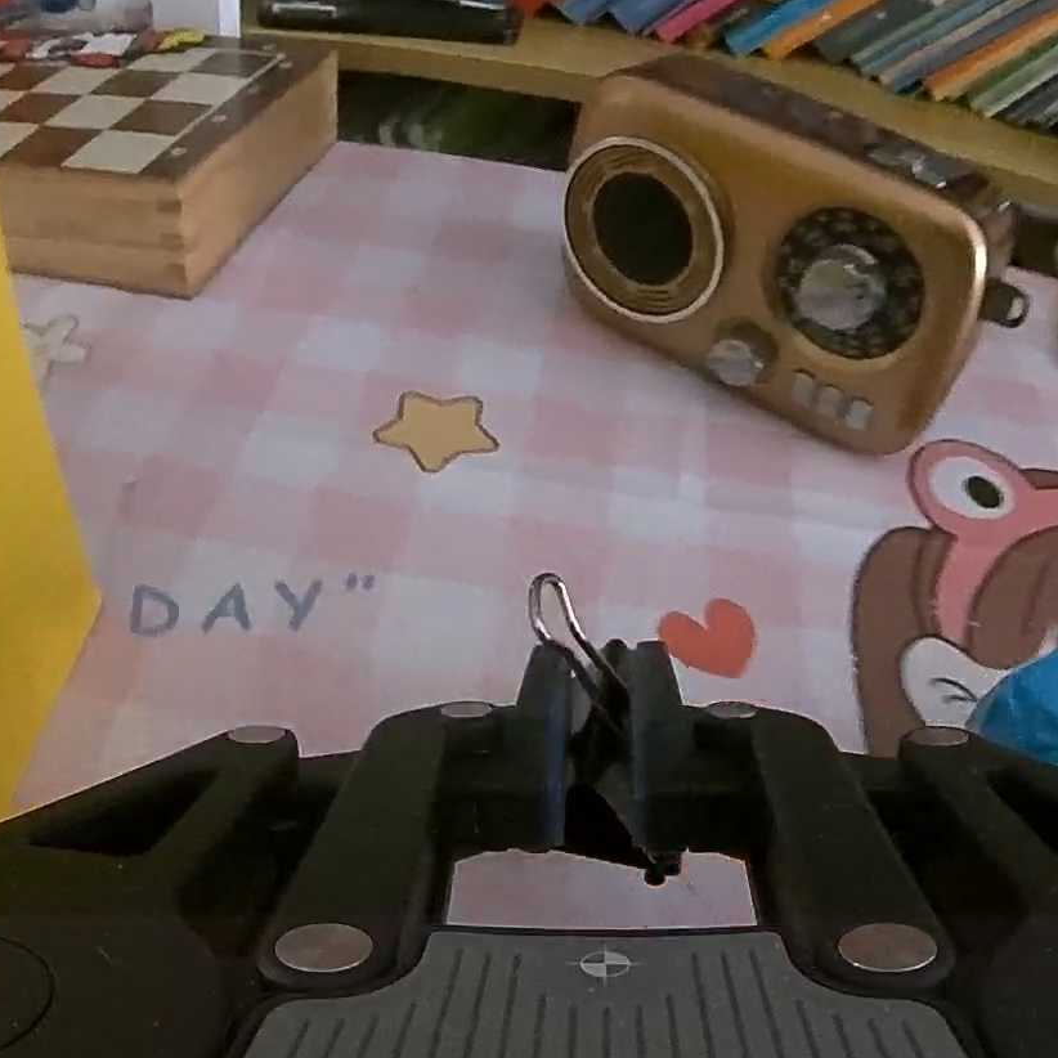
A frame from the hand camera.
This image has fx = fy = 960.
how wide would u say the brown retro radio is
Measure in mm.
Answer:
90 millimetres.
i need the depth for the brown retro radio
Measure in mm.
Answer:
272 millimetres.
